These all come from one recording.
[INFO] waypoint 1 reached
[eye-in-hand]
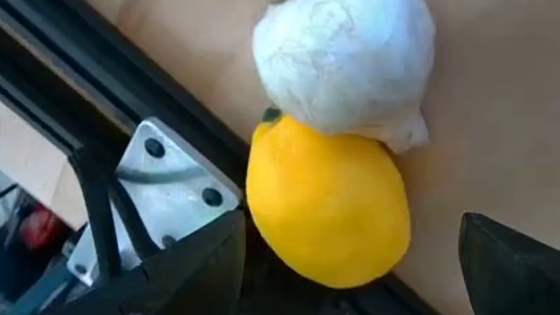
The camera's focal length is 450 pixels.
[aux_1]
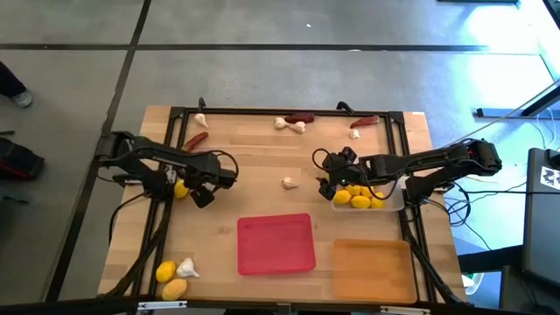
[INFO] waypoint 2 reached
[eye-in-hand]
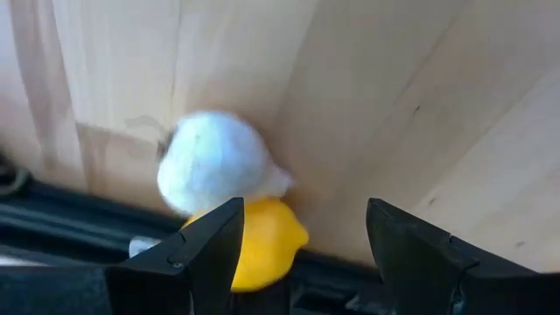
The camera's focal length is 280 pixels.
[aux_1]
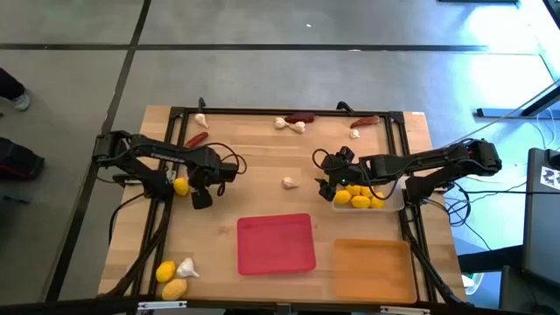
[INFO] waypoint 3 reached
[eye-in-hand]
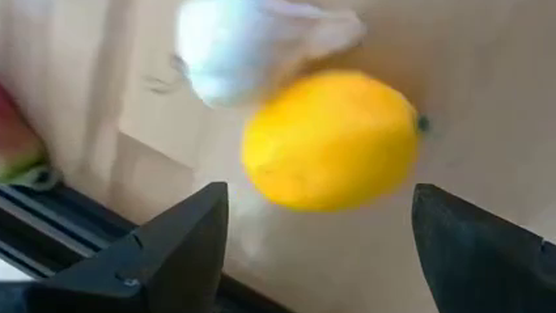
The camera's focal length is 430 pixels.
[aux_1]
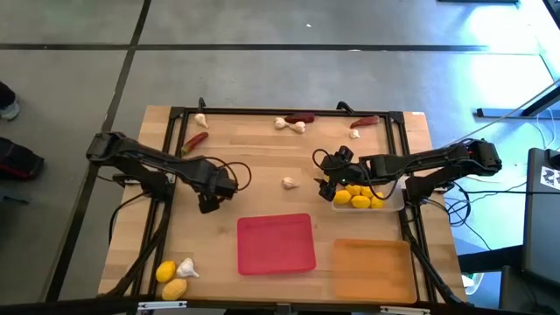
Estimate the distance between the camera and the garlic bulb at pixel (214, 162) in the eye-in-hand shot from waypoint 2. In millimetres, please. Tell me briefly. Roughly 104mm from the viewpoint.
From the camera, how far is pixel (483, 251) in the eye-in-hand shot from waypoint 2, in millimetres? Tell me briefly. 64mm from the camera.
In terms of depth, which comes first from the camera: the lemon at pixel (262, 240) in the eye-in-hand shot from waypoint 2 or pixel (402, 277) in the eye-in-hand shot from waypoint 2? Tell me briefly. Going with pixel (402, 277) in the eye-in-hand shot from waypoint 2.
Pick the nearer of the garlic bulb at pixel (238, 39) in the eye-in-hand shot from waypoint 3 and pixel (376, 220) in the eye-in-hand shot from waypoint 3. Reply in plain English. Closer: the garlic bulb at pixel (238, 39) in the eye-in-hand shot from waypoint 3
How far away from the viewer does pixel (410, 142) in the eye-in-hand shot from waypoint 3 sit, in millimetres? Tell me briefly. 145mm.
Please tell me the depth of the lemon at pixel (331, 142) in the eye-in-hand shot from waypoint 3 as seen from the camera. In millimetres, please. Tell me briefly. Estimated at 139mm.
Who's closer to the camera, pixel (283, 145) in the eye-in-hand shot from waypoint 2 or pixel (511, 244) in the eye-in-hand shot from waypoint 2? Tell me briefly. Closer: pixel (283, 145) in the eye-in-hand shot from waypoint 2
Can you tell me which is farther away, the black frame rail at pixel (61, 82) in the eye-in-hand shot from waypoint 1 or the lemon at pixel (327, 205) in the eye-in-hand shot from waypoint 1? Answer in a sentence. The black frame rail, it's more distant.
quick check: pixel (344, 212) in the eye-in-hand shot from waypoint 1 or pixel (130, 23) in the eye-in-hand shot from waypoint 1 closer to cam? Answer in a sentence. Pixel (344, 212) in the eye-in-hand shot from waypoint 1 is closest.
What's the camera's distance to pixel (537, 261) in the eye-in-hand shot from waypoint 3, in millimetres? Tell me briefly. 69mm from the camera.
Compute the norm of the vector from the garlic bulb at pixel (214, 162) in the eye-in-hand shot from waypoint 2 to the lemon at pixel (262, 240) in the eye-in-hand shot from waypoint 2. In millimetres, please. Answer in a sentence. They're about 52mm apart.
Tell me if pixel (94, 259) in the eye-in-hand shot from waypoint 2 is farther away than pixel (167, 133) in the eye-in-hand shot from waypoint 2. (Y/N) Y
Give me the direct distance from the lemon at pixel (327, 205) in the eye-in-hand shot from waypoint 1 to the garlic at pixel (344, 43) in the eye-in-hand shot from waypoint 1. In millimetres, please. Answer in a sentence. That's roughly 48mm.
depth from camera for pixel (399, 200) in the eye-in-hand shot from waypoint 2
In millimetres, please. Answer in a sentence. I'd estimate 166mm.
